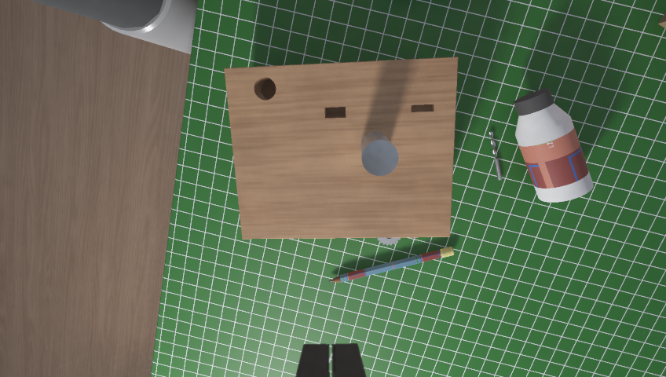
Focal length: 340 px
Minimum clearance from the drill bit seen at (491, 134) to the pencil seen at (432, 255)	86 mm
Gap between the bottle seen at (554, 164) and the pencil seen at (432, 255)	98 mm
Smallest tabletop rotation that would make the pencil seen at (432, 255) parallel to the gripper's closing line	17 degrees
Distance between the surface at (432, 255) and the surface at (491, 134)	140 mm
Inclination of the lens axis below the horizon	76 degrees
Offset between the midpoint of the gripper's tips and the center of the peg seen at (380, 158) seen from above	65 mm
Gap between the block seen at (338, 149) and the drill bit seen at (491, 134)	54 mm
